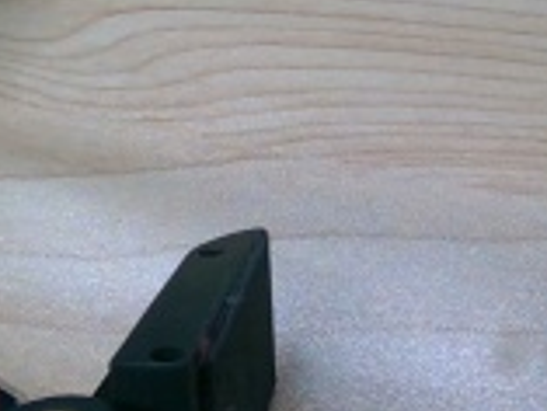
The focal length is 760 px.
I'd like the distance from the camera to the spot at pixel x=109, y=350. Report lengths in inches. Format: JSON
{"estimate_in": 4.5}
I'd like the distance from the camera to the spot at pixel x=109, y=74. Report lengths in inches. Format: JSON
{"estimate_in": 5.7}
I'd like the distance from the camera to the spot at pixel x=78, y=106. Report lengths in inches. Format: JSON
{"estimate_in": 5.6}
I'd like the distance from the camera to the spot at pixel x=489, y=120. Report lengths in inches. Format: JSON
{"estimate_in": 5.1}
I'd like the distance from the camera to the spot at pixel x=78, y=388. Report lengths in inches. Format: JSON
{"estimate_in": 4.4}
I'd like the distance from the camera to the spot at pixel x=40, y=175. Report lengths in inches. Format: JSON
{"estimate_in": 5.2}
